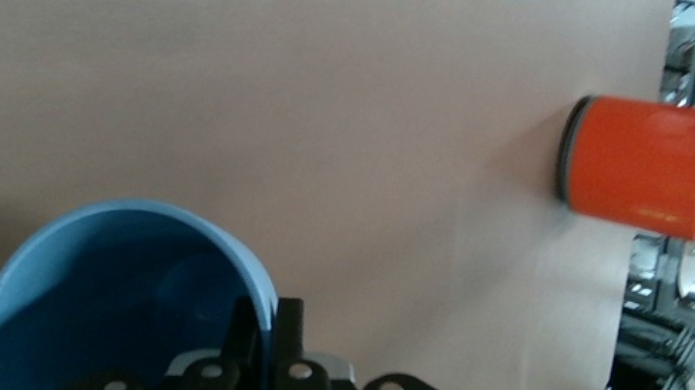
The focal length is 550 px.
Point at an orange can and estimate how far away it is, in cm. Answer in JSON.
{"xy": [661, 168], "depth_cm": 68.0}
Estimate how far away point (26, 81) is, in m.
0.259
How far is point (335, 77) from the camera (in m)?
0.413
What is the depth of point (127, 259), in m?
0.201
